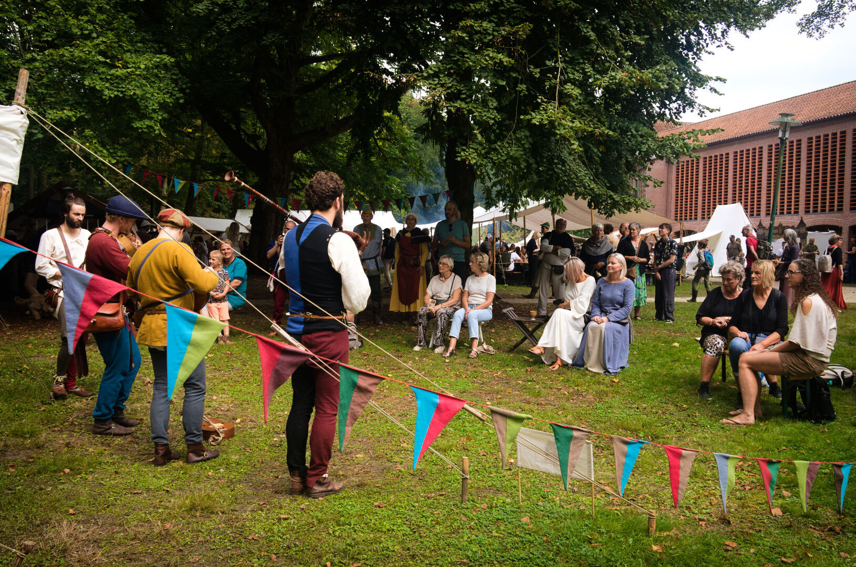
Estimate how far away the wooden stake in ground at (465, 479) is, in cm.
361.5
